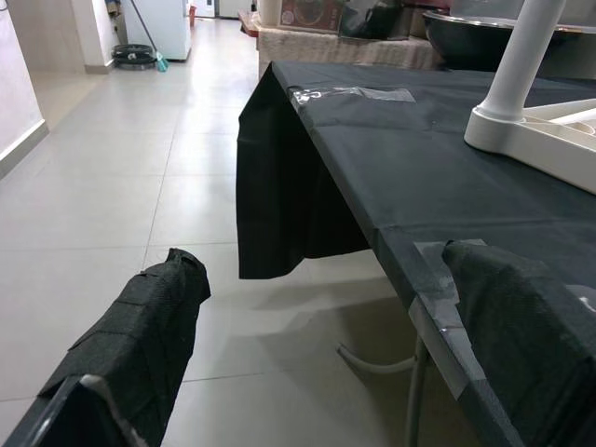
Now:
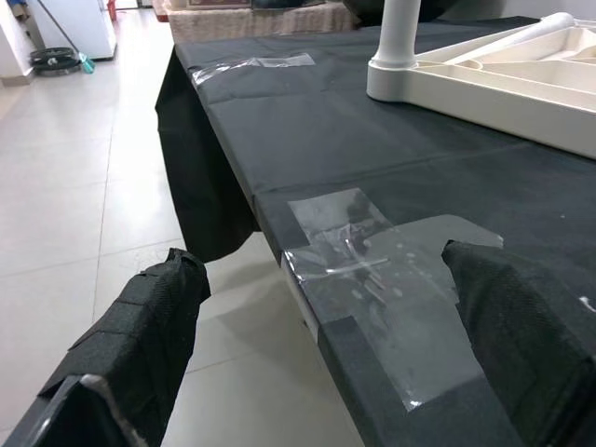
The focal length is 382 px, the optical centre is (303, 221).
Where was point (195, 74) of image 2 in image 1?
[296, 93]
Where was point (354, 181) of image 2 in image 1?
[476, 231]
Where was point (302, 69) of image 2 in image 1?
[403, 105]
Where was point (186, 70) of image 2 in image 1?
[285, 88]
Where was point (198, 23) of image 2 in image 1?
[285, 42]
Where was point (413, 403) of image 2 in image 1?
out of view
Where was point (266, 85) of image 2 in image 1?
[369, 116]
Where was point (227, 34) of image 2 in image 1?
[310, 57]
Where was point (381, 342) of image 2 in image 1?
hidden
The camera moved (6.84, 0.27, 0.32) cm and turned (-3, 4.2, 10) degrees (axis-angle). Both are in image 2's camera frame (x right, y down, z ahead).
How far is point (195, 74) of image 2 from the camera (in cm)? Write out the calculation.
Match in image 1: (296, 93)
Lens distortion: small
With the camera's turn undone = (296, 93) rotated by (3, -4.2, -10) degrees = (243, 75)
Shift in x = 243 - 195 = 48 px
Pixels from centre = 243 - 303 = -60 px
Depth = (focal length · move right - pixels from centre · move ahead) / shift = (382 · 6.84 - (-60) · 0.32) / 48 = (2612.88 - (-19.2)) / 48 = 2632.08 / 48 = 54.8 cm
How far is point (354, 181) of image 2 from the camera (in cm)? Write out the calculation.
Match in image 1: (476, 231)
Lens distortion: small
With the camera's turn undone = (476, 231) rotated by (3, -4.2, -10) degrees = (441, 184)
Shift in x = 441 - 354 = 87 px
Pixels from centre = 441 - 303 = 138 px
Depth = (focal length · move right - pixels from centre · move ahead) / shift = (382 · 6.84 - 138 · 0.32) / 87 = (2612.88 - 44.16) / 87 = 2568.72 / 87 = 29.5 cm
